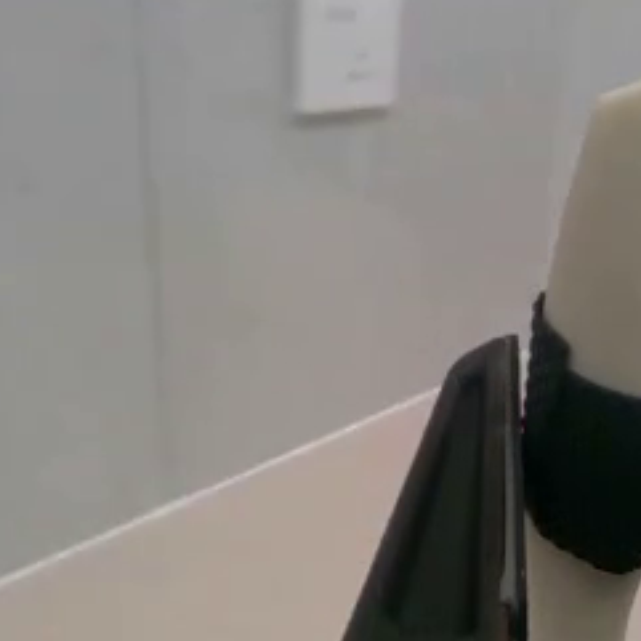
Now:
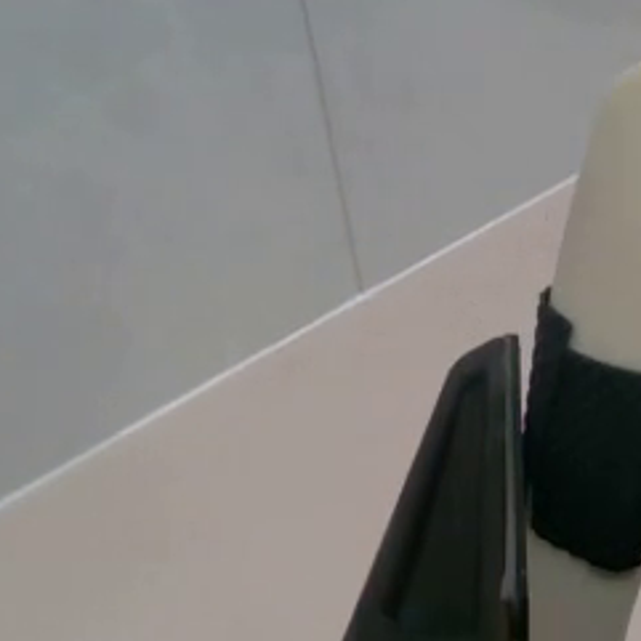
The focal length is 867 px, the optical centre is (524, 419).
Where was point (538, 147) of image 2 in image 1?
[388, 358]
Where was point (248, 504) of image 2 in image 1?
out of view
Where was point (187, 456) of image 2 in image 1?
out of view
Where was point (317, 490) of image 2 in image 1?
out of view
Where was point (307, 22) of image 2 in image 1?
[160, 232]
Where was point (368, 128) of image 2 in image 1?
[212, 333]
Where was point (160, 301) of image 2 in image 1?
out of view
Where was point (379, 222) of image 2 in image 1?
[211, 421]
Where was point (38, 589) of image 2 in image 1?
out of view
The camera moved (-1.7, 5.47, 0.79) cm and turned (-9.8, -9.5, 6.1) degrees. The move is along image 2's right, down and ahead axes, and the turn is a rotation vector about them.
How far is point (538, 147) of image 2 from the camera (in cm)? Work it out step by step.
Match in image 1: (388, 358)
Lens distortion: small
Corrected for the turn = (388, 358) rotated by (9.8, 9.5, -6.1) degrees = (518, 215)
Parallax in y = 215 - 147 = 68 px
Pixels from centre = 215 - 419 = -204 px
Depth = (focal length * move down - pixels from centre * move ahead) / parallax = (867 * 5.47 - (-204) * 0.79) / 68 = (4742.49 - (-161.16)) / 68 = 4903.65 / 68 = 72.1 cm
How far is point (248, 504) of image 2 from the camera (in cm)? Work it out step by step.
Match in image 1: out of view, so can't triangulate
Depth by eye ~ 48.2 cm
